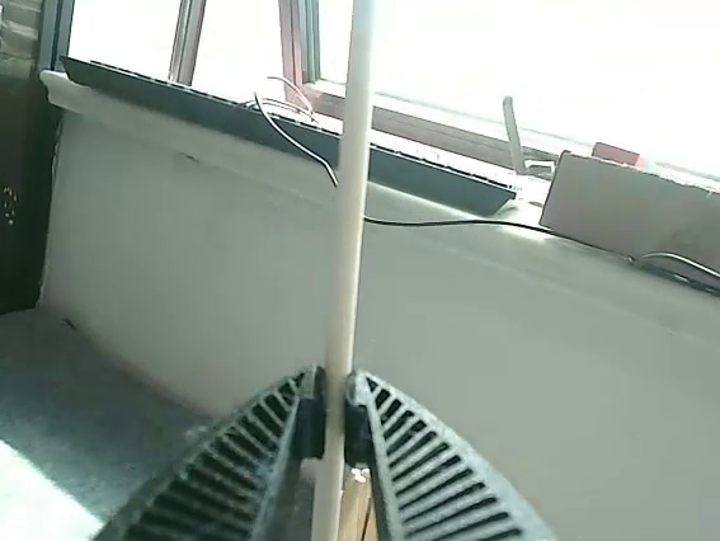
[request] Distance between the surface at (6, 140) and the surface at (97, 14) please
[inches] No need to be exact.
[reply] 7
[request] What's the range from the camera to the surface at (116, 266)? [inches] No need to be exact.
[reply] 25
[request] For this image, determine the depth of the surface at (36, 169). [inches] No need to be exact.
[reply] 26
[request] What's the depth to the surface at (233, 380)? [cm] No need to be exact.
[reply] 56
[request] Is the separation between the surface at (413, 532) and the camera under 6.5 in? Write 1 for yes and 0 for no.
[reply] 1
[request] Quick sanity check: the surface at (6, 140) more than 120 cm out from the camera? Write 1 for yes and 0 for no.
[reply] 0
